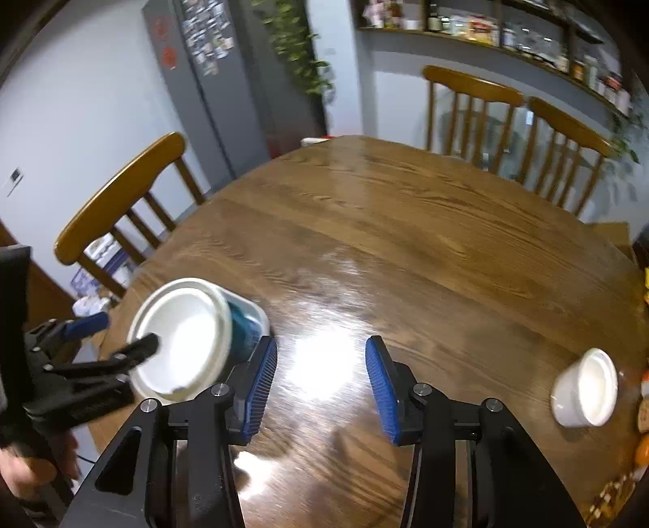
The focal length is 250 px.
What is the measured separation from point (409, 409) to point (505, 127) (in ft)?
3.562

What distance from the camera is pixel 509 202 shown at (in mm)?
343

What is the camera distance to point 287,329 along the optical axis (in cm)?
27.3

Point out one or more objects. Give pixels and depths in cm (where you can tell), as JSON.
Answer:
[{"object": "teal-lined dish", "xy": [243, 329], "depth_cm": 24.2}, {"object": "small white bowl", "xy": [584, 390]}]

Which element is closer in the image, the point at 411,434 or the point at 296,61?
the point at 411,434

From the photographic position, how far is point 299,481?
17.7 cm

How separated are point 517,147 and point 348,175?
1.012 metres

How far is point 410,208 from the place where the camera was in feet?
1.175

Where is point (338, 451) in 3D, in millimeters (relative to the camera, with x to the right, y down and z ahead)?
(15, 162, 192)

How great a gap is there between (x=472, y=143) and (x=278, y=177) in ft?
3.024

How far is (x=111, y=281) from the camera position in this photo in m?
0.440

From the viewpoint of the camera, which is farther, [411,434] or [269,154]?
[269,154]

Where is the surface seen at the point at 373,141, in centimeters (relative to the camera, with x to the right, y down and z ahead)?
(11.8, -30.9, 50.4)

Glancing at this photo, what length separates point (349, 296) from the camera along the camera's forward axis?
28.7 centimetres

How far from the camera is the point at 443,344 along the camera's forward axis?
9.29 inches

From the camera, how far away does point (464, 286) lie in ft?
0.886

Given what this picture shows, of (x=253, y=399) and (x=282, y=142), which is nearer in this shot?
(x=253, y=399)

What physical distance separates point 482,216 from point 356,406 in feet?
1.096
